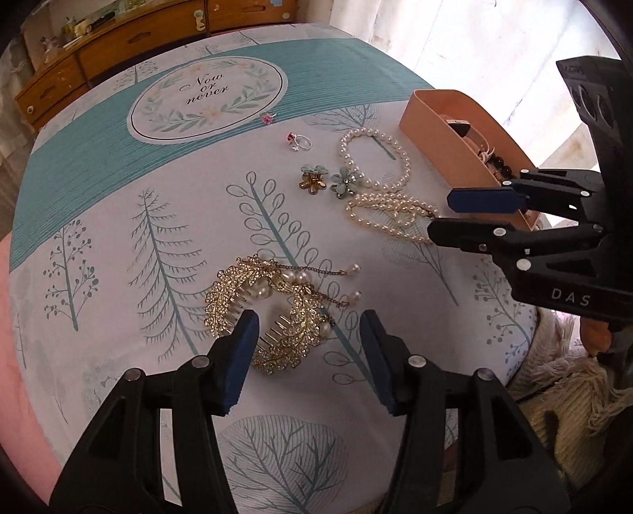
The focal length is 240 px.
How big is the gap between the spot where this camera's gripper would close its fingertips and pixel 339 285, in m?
0.034

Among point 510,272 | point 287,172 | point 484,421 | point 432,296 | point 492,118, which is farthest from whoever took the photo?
point 492,118

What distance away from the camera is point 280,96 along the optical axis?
0.227 metres

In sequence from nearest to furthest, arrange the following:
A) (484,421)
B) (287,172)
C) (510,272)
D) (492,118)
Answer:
(484,421) → (510,272) → (287,172) → (492,118)

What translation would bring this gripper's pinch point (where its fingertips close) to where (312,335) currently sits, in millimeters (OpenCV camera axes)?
(2, 18, 10)

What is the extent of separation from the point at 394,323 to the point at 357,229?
7.1cm

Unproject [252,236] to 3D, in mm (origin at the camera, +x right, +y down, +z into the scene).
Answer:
(-38, -9, 162)

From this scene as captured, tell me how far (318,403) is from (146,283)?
0.138 m

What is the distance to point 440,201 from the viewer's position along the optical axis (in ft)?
0.640

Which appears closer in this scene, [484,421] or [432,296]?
[484,421]

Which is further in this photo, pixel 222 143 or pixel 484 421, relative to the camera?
pixel 222 143

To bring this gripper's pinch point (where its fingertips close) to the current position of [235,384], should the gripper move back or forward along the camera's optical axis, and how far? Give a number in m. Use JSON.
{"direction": "back", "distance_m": 0.053}

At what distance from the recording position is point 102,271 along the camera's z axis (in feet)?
0.448

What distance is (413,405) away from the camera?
2.17 inches

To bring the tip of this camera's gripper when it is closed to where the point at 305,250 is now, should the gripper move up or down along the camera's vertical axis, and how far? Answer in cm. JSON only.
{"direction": "up", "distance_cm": 3.4}

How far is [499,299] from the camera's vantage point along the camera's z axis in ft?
0.543

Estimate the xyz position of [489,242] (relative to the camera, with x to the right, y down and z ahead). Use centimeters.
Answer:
(9.4, -0.4, 10.1)

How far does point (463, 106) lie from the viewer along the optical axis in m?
0.232

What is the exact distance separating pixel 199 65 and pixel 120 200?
24.4cm

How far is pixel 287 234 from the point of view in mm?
166

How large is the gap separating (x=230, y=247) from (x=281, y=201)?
1.95 inches

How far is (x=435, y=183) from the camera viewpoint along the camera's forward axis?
0.203m

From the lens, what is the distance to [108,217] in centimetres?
15.3

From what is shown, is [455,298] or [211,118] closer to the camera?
[455,298]

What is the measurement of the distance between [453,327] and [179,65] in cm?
47.4

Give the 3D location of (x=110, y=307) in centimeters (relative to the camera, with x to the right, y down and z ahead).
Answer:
(-14.4, 4.2, 12.8)

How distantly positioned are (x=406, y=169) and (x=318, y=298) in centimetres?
14.3
